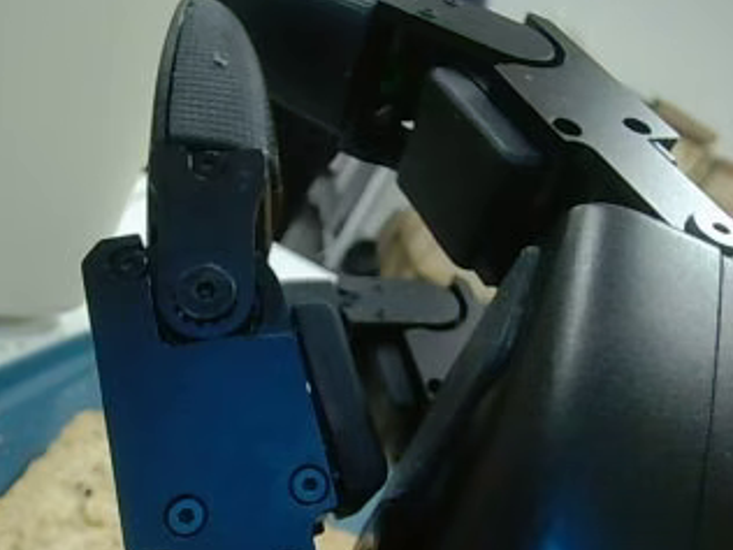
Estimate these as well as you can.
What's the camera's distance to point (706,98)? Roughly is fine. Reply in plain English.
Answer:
By my estimate, point (706,98) is 341 centimetres from the camera.
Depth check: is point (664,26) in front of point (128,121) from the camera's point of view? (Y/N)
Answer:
N
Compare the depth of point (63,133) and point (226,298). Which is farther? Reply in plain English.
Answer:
For point (63,133) versus point (226,298), the deeper object is point (63,133).
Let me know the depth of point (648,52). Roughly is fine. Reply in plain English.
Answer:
The distance between the lens and point (648,52) is 337 centimetres.
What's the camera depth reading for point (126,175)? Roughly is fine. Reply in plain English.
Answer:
The z-distance from the camera to point (126,175) is 31 centimetres.
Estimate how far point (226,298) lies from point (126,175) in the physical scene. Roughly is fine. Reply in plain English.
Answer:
Taking depth into account, point (126,175) and point (226,298) are 25 centimetres apart.
